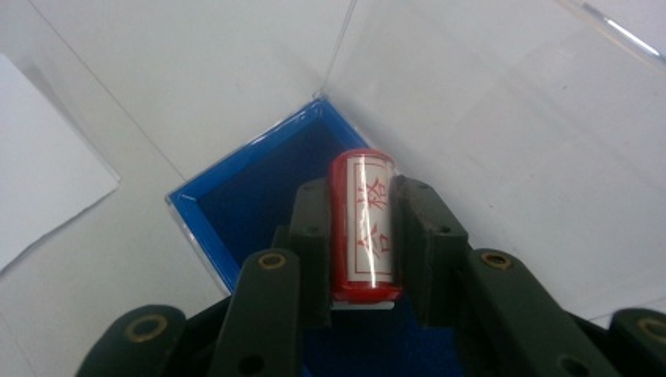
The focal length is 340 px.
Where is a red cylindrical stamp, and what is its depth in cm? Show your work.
Position in the image: (366, 285)
Opposite edges: (362, 149), (366, 302)
Span in pixels = sqrt((366 - 362)**2 + (302 - 149)**2) = 153 px
True span ~ 4.1 cm
Depth = focal length * true span / span in pixels = 340 * 4.1 / 153 = 9.1 cm
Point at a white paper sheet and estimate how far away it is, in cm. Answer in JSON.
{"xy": [57, 176], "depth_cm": 16.2}
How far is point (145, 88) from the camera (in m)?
0.184
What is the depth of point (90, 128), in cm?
17.5
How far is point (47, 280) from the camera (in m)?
0.147
